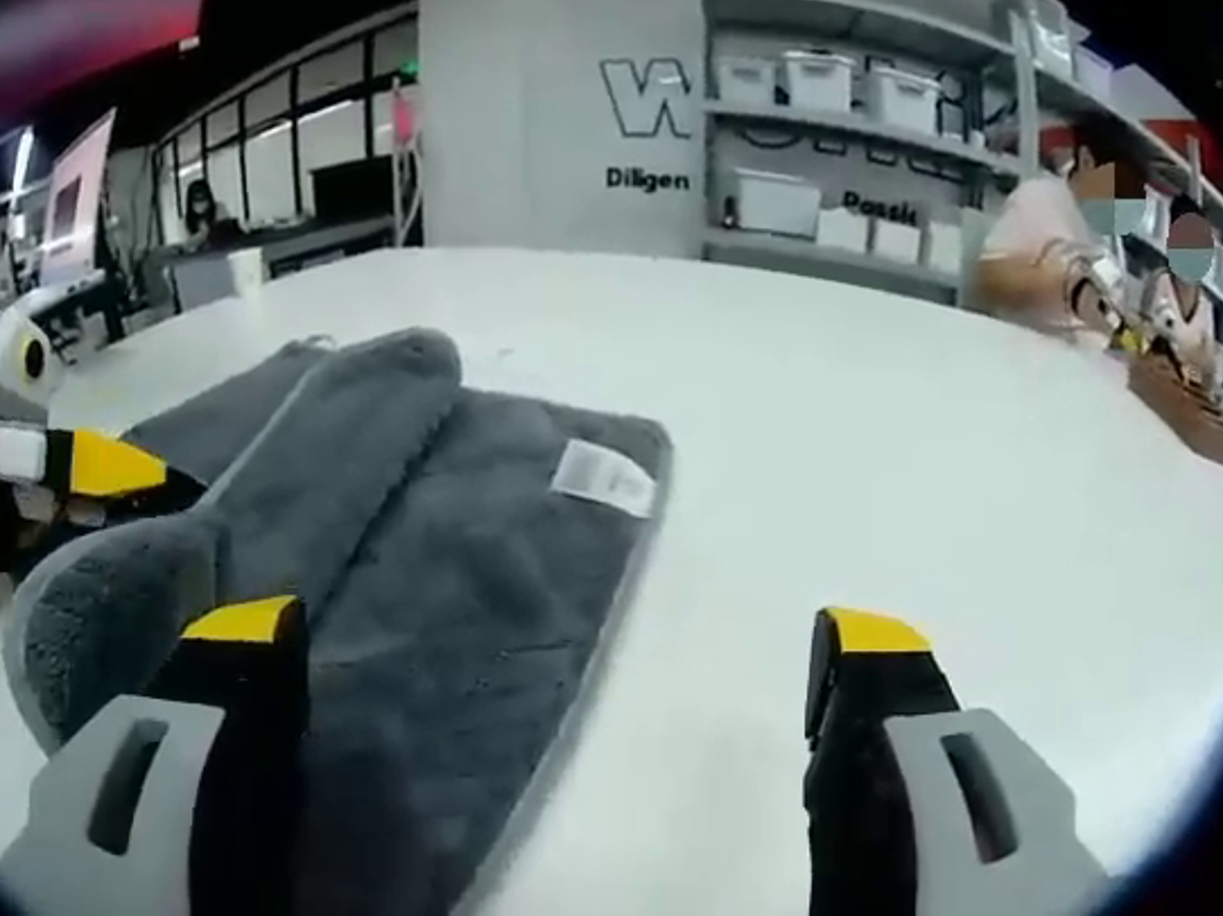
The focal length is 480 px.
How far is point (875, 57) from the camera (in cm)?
154.2
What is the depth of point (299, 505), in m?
0.200
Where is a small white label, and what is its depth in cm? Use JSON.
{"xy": [602, 478], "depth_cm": 23.7}
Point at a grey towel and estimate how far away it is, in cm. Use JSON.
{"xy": [450, 555], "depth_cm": 19.5}
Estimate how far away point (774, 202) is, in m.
1.827
